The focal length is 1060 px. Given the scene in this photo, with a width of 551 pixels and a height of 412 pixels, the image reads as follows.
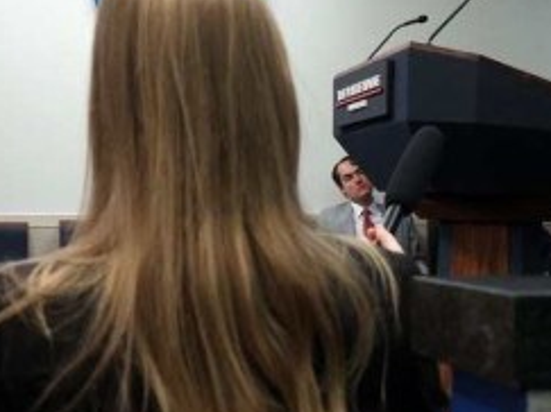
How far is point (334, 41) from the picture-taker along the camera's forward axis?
545 centimetres

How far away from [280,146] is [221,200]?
0.27ft

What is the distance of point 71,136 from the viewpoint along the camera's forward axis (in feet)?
17.3

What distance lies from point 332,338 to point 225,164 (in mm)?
167

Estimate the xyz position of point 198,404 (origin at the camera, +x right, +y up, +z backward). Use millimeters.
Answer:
(-55, -142, -752)

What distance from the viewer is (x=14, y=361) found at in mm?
803

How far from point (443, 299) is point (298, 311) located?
0.51 feet

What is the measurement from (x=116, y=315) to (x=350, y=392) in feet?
0.65

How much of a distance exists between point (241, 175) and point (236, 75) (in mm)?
84

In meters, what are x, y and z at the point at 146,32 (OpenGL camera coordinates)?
(-0.11, 0.14, -0.88)

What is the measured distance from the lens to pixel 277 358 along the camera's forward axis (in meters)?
0.81

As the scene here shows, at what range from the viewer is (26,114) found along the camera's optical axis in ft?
17.1

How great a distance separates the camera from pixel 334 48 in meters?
5.45

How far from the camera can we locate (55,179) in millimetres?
5252

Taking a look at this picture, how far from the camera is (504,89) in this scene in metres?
1.22

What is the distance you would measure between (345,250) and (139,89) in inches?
8.6

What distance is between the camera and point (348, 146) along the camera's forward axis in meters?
1.48

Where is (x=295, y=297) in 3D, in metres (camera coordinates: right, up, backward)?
(0.02, -0.07, -0.83)
